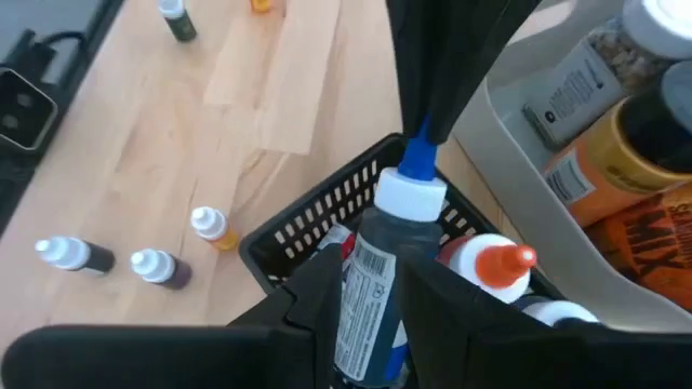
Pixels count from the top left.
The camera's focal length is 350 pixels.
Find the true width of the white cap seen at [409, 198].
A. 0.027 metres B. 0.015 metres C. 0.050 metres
B
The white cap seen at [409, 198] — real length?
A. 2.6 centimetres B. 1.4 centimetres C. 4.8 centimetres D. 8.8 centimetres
A
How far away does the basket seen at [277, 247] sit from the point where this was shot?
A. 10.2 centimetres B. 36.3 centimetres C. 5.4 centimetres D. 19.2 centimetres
D
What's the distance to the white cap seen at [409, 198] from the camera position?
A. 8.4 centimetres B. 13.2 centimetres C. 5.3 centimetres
B
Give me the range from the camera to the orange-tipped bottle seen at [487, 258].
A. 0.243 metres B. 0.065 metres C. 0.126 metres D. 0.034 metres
C
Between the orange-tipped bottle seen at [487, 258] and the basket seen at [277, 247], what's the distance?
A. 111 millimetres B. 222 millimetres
A
